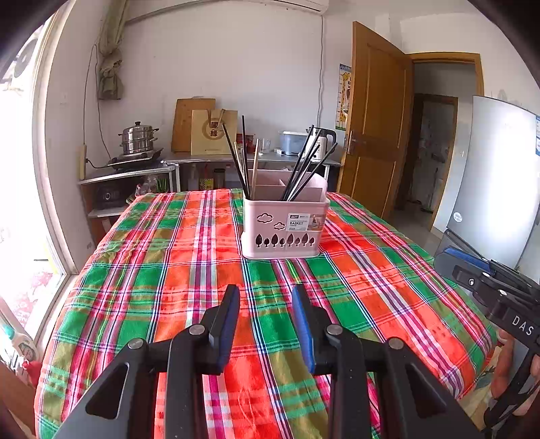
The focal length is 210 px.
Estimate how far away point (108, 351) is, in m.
0.168
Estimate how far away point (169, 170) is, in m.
1.082
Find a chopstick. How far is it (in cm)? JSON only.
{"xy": [235, 157], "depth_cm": 30.6}
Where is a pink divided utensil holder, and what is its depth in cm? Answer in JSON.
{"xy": [278, 229], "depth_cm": 35.2}
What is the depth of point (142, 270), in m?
0.303
